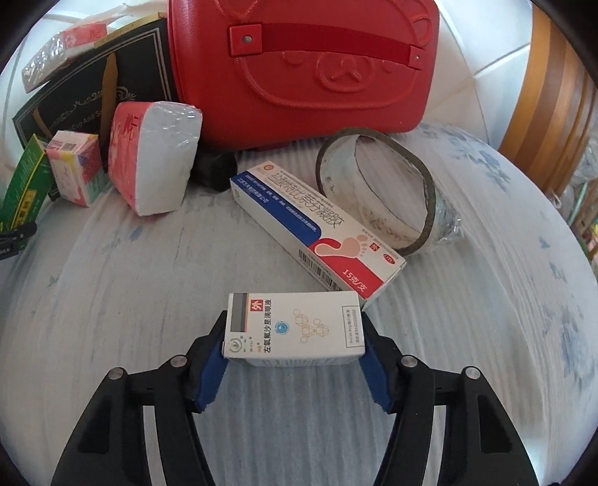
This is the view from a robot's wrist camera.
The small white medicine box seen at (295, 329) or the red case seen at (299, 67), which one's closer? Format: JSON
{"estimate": "small white medicine box"}
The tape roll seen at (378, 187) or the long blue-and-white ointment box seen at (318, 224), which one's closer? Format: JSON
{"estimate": "long blue-and-white ointment box"}
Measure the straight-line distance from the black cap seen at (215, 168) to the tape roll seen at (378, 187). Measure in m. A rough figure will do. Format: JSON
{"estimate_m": 0.14}
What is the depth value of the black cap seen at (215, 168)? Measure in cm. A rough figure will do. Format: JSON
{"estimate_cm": 17}
